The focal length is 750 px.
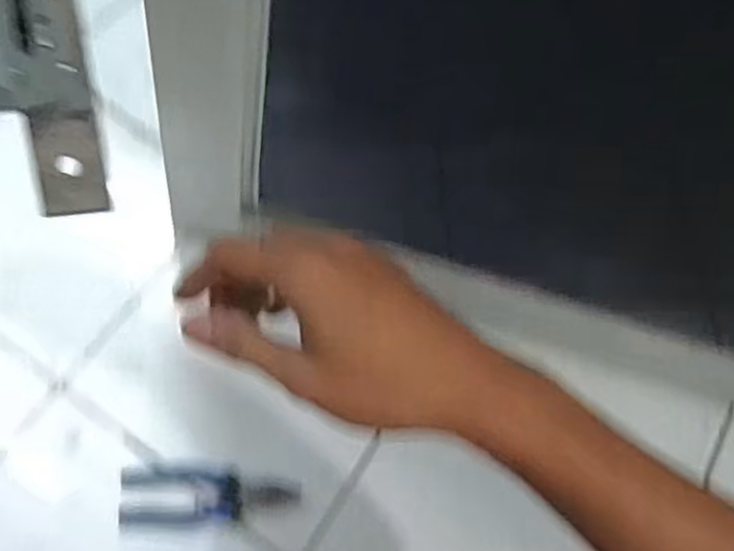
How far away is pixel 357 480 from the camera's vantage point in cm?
77.7

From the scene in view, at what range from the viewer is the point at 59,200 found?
8.14 inches

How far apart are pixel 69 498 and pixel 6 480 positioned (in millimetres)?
66

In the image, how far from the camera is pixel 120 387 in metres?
0.775

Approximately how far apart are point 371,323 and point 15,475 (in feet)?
1.787

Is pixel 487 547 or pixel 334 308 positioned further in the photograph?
pixel 487 547

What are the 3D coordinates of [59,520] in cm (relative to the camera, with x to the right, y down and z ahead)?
(-29.7, 23.4, 70.9)

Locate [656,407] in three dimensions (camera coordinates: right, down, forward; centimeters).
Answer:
(29.7, 13.5, 84.4)

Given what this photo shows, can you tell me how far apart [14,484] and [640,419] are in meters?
0.646

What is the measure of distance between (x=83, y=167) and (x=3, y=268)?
0.693 m

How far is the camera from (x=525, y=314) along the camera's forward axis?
841mm

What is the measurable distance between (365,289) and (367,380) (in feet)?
0.132

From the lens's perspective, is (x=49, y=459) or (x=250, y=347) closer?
(x=250, y=347)

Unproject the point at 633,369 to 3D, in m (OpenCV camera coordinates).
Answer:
(0.274, 0.095, 0.839)

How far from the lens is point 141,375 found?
2.573 ft

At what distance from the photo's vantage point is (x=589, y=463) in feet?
1.088

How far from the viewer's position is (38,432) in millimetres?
741

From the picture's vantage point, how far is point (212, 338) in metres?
0.366

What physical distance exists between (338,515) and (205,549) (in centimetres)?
13.2

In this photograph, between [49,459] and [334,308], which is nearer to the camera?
[334,308]

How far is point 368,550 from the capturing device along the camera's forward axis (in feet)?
2.484
